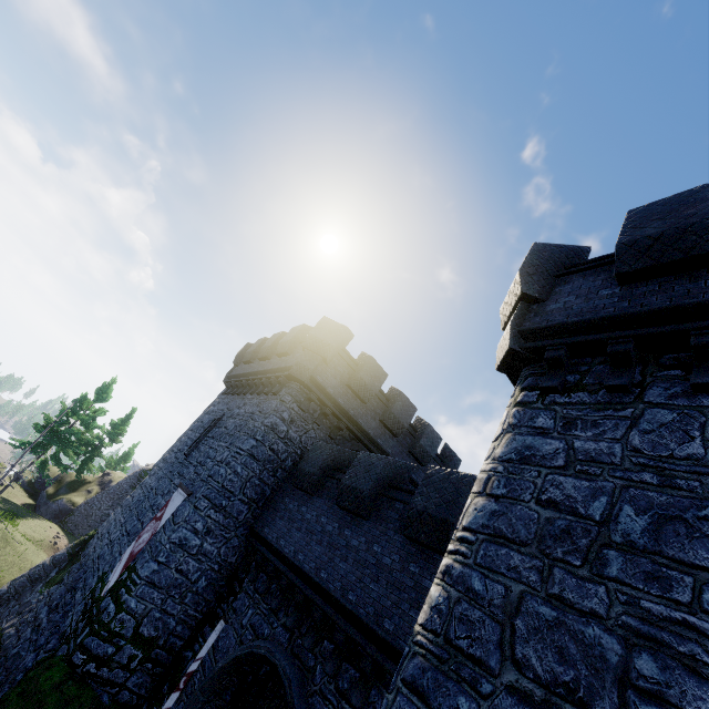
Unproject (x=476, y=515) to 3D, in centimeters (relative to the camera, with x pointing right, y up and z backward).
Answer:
(189, -249, -548)

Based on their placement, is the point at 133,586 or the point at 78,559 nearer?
the point at 133,586

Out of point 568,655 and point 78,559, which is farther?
point 78,559

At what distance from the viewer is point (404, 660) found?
4719mm

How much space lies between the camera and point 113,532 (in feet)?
53.7

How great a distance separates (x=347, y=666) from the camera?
7.89 metres

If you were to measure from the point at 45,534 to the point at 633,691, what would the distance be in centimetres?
3625

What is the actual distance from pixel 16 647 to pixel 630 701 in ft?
60.7

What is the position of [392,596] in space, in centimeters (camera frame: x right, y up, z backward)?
(85, -536, -784)

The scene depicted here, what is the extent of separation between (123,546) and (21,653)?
3.83 metres

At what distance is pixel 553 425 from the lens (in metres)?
5.77

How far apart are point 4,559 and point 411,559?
80.0 feet

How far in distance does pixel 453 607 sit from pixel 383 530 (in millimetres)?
4807

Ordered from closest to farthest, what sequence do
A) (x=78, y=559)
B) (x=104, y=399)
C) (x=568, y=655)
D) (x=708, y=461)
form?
(x=568, y=655) → (x=708, y=461) → (x=78, y=559) → (x=104, y=399)

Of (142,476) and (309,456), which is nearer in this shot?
(309,456)

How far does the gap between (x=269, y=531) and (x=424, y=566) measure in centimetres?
672

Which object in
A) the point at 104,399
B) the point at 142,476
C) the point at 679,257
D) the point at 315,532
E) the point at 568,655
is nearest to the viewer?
the point at 568,655

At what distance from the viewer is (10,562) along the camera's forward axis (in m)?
19.8

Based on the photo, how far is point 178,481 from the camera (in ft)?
51.5

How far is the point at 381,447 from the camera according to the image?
17.1m

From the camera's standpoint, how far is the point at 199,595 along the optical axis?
12367mm

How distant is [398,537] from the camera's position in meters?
8.88

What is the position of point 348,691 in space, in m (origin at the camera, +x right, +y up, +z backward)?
(-0.13, -7.12, -7.48)
